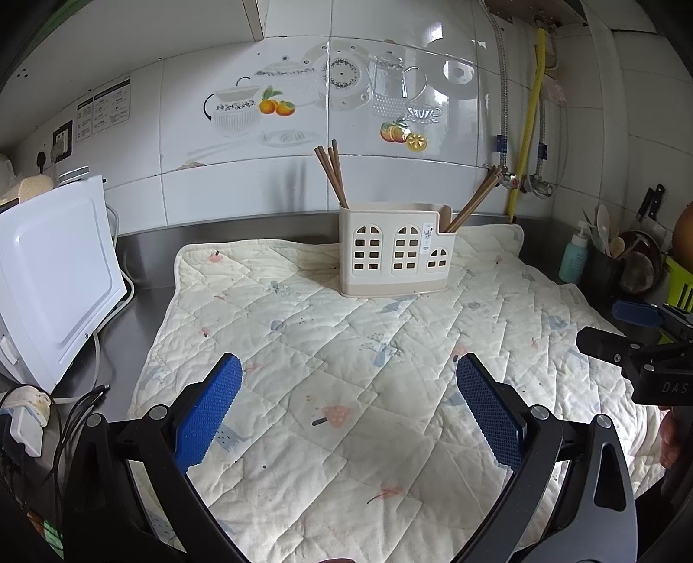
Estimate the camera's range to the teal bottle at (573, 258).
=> I'd say 18.8 in.
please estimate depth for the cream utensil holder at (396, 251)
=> Looks like 15.9 in.
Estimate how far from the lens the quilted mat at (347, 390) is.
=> Around 10.1 in.
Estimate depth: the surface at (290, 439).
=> About 7.9 in.
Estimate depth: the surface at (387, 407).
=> 9.3 in from the camera.
